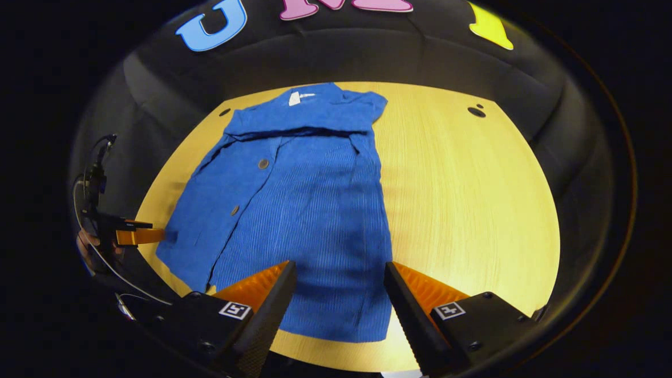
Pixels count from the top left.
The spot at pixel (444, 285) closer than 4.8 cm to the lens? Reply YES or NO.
NO.
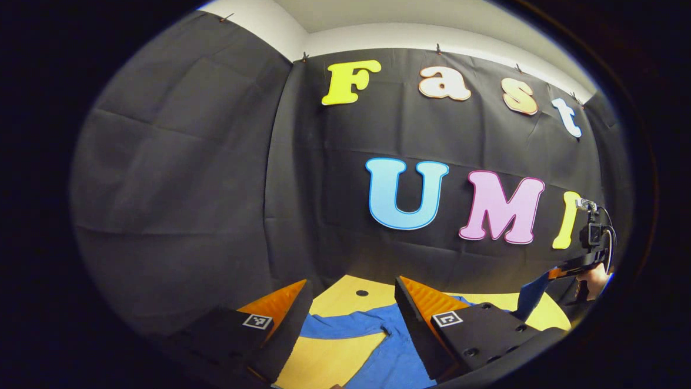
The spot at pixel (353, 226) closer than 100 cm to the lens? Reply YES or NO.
YES.
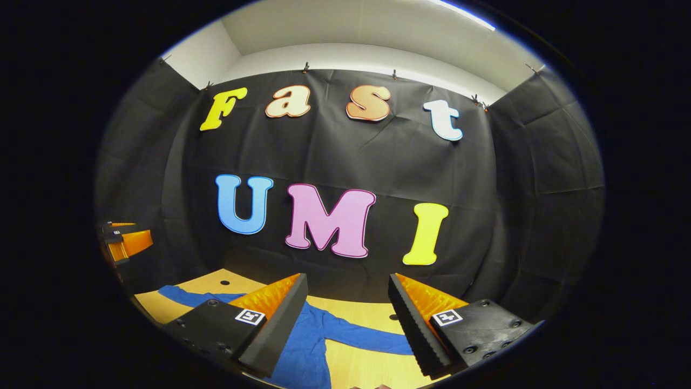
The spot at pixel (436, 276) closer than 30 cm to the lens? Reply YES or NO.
NO.
